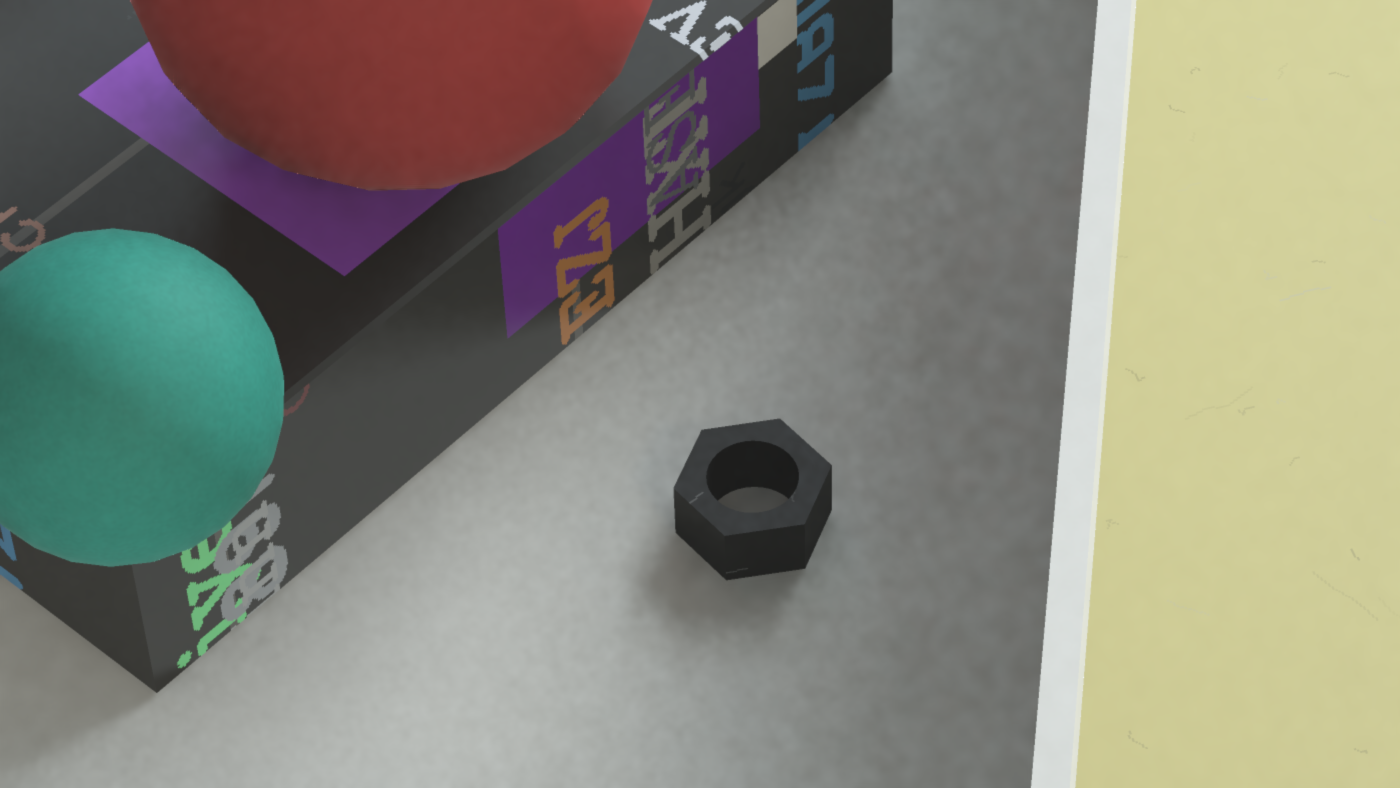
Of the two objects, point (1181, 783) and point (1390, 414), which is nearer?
point (1181, 783)

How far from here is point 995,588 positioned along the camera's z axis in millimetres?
625

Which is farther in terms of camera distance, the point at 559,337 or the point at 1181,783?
the point at 559,337

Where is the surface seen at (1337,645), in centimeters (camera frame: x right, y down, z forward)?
(8.7, 3.4, 62.1)

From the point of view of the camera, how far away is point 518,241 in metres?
0.629

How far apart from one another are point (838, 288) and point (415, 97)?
0.330ft

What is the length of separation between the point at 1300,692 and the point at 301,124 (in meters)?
0.156

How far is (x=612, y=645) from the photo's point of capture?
2.036ft

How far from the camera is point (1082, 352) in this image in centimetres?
55.8

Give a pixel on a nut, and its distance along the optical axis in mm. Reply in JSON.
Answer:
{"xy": [745, 467], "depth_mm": 634}

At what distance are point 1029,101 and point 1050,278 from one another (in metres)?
0.036

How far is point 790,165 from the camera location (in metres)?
0.678

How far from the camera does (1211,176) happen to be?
67.8cm

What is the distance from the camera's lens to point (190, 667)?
620 mm

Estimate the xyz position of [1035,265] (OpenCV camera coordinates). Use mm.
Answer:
(49, -19, 664)

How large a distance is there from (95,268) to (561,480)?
10.0 centimetres

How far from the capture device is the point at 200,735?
2.009ft
